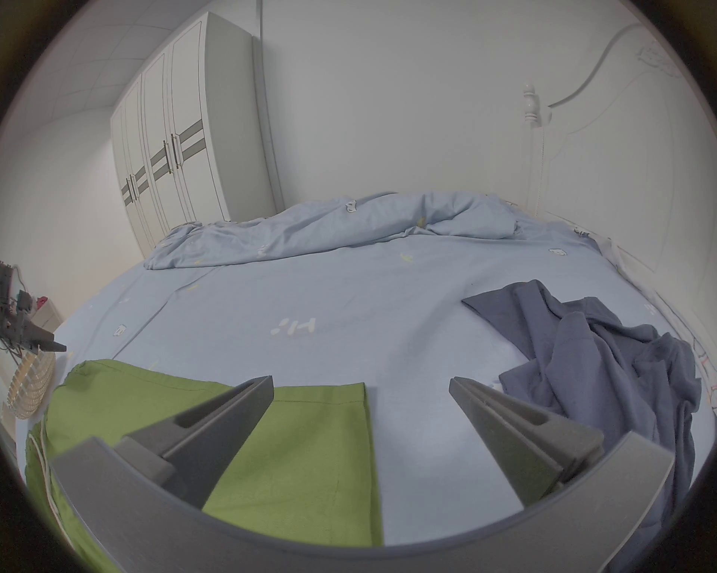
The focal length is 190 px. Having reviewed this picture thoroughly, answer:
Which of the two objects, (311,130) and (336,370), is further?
(311,130)

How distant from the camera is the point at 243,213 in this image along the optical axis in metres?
1.067

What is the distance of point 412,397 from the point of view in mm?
131

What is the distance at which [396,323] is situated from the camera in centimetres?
20.3

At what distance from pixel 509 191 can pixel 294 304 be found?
1.206 metres

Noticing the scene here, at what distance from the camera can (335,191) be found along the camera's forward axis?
128.2cm

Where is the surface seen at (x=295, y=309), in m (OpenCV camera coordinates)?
(-0.080, 0.030, 0.241)

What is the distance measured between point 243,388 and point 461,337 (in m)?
0.183

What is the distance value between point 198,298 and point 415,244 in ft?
1.440

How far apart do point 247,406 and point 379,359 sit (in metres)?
0.120

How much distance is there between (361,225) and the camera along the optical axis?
0.417 metres

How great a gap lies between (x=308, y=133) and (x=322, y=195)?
17.79 inches

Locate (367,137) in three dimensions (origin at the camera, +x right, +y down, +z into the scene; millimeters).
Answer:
(59, -955, 1060)

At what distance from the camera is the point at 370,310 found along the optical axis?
8.89 inches

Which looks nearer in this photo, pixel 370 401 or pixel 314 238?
pixel 370 401

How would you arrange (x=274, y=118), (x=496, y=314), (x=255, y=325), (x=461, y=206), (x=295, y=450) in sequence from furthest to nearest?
(x=274, y=118)
(x=461, y=206)
(x=255, y=325)
(x=496, y=314)
(x=295, y=450)

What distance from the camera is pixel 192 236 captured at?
0.644 meters

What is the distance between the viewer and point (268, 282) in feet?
1.025

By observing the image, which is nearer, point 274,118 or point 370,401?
point 370,401

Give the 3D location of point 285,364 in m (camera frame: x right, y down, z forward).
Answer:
(-0.069, 0.074, 0.168)

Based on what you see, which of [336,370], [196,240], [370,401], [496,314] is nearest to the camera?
[370,401]

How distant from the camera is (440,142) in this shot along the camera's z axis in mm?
991

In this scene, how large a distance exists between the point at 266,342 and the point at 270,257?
10.46 inches
